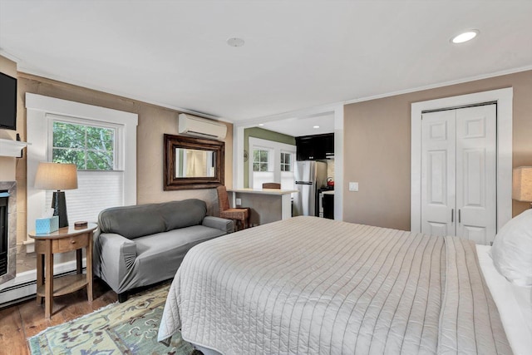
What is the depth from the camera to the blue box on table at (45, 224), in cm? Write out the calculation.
Edges: (35, 225), (59, 225)
Real size across the view ~ 21.5 cm
Apparent size = 59 - 35 = 24 px
Focal length ~ 240 px
Depth = focal length * real size / apparent size = 240 * 21.5 / 24 = 215.0 cm
